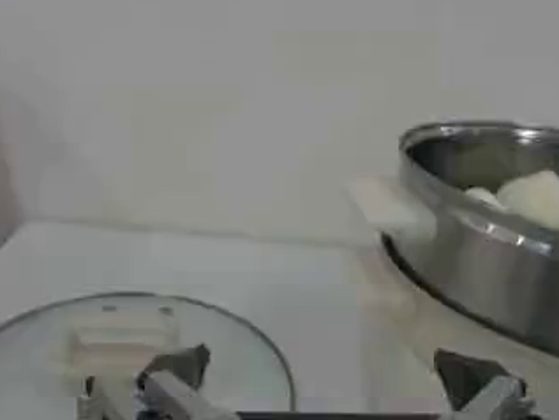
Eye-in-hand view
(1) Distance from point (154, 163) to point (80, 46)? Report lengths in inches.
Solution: about 6.3 in
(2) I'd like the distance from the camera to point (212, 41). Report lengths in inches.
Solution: about 26.3 in
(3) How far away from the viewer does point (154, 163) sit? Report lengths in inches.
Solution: about 28.8 in
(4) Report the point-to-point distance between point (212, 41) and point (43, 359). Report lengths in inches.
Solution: about 15.0 in
